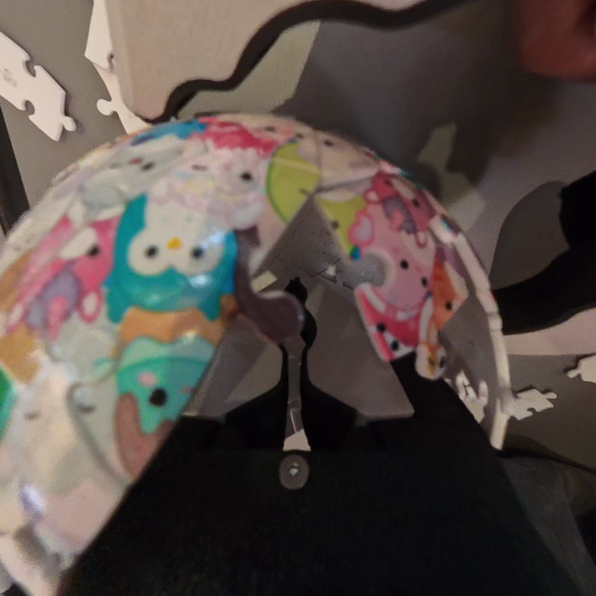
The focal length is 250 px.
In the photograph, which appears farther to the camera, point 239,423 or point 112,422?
point 239,423

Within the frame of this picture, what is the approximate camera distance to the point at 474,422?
61mm

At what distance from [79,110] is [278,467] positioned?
168 millimetres

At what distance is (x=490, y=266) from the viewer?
13.5 centimetres

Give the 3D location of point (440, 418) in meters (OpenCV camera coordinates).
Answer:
(0.035, 0.030, 0.062)

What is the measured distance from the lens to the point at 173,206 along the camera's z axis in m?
0.03

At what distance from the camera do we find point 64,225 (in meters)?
0.03

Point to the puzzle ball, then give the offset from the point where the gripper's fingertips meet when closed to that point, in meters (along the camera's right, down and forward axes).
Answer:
(161,258), offset (-0.013, 0.005, -0.117)

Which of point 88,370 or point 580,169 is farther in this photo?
point 580,169

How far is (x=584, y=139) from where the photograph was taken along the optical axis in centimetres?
10.0

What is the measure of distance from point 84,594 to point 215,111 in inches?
5.71

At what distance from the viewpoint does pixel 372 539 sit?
4.1 cm

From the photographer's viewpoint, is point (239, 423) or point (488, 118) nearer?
point (239, 423)

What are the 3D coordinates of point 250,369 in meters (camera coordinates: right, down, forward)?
(-0.014, 0.022, 0.075)

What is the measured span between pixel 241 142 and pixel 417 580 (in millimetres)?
68

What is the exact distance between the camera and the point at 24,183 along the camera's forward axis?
139 mm

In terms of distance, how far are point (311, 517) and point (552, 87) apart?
6.17 inches

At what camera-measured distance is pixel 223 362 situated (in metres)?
0.08
